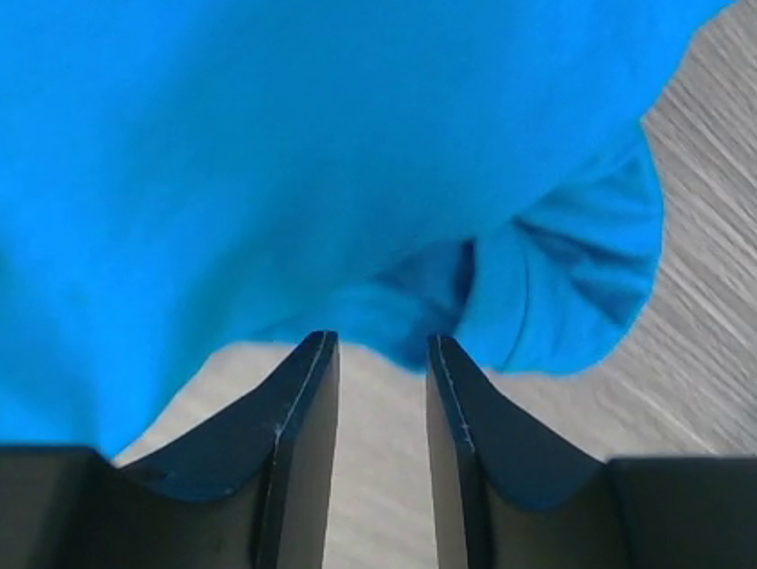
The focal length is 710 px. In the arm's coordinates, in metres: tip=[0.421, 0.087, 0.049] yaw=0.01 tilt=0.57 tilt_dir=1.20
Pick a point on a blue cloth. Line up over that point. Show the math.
Blue cloth: at (162, 99)
Where the gripper would land: (356, 305)
Offset right in the image ≈ -0.038 m
Offset up in the image ≈ 0.053 m
Image right, in the arm's axes = (cos(yaw), sin(yaw)) = (cos(0.01), sin(0.01)) = (1.000, 0.010)
Image up, in the arm's axes = (-sin(yaw), cos(yaw)) = (-0.010, 1.000)
Move = offset right × image right + offset up × image up = -0.038 × (1.000, 0.010) + 0.053 × (-0.010, 1.000) = (-0.039, 0.053) m
Goal = tip + move = (0.421, 0.087) + (-0.039, 0.053) = (0.382, 0.140) m
Distance to move = √((-0.039)² + 0.053²) = 0.066 m
Lined up already (within 0.02 m)? 0.066 ≥ 0.02, so no
